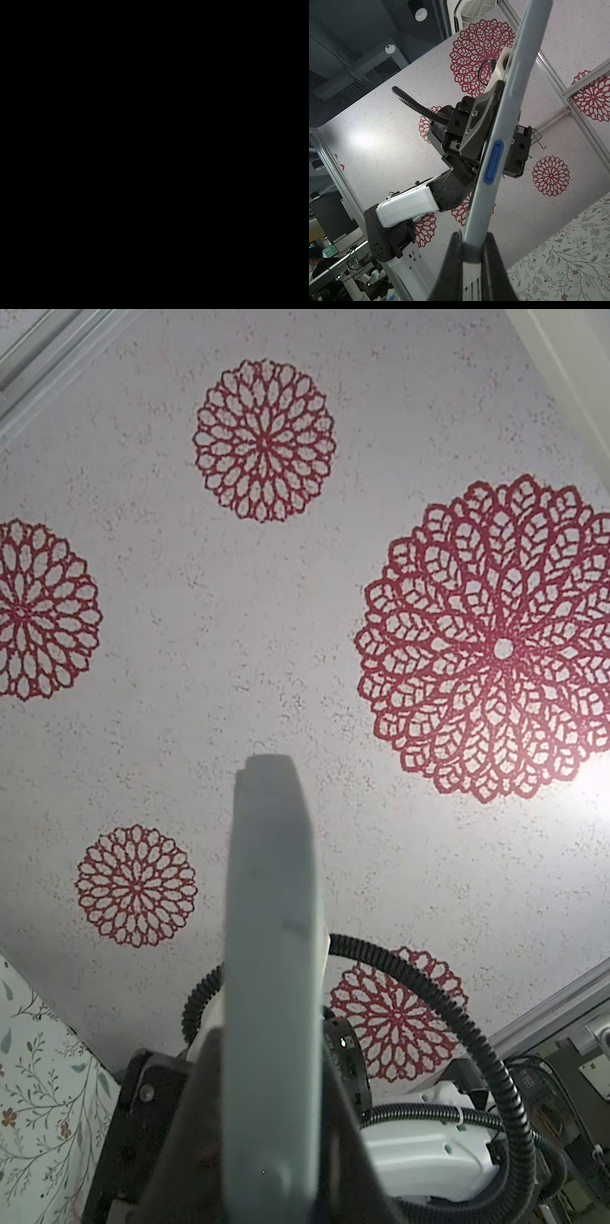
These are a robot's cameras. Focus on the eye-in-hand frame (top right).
**Question:** In which direction and by how much should the end effector translate sideways to align with the cased phone at column 497, row 125, in meters?
**Answer:** right by 0.013

**Question:** To aim straight at the blue side button at column 493, row 163, how far up or down in the gripper's own frame should the gripper travel, in meters?
**Answer:** up by 0.043

**Question:** How much further along its pointing direction must the tool tip go to reach the level of the blue side button at column 493, row 163, in meters? Number only.
**Answer:** 0.009

**Question:** Before grasping the blue side button at column 493, row 163, should you move the gripper right? True or false?
**Answer:** true

